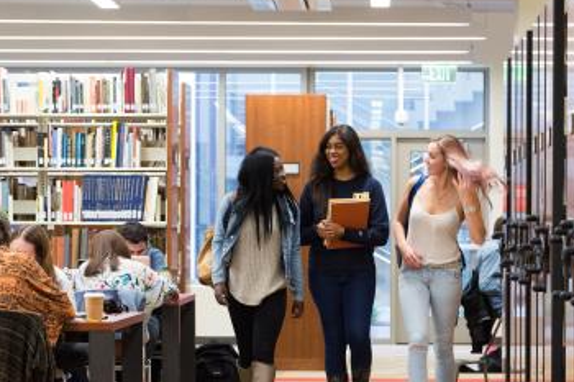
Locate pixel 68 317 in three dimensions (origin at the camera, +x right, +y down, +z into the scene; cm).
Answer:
(-88, 51, 639)

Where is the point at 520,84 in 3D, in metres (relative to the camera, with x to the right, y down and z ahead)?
(1.38, -0.63, 9.36)

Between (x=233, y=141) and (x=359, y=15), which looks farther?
(x=233, y=141)

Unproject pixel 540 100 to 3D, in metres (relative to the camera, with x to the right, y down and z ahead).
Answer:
(1.32, -0.47, 8.26)

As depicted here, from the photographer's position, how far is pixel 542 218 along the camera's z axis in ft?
26.6

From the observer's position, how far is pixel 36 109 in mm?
11942

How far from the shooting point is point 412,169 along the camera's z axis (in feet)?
54.6

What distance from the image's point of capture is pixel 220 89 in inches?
667

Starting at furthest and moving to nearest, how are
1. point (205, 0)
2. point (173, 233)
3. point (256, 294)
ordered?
point (205, 0) → point (173, 233) → point (256, 294)

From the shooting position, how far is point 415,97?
1699 cm

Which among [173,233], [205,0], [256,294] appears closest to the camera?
[256,294]

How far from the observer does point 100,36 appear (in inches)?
550

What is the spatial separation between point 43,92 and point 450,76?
234 inches

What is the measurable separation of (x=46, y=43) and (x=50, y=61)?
3.79ft

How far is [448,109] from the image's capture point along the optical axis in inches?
667

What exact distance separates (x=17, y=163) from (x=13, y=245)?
4.71 m

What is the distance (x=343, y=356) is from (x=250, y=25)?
20.1 feet

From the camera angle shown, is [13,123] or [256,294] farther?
[13,123]

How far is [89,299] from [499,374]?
6.82 meters

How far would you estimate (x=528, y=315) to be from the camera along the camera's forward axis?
8749 mm

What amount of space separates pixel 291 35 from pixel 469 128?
3.42 meters

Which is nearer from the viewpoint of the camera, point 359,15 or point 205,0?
point 359,15

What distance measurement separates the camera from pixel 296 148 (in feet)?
41.6
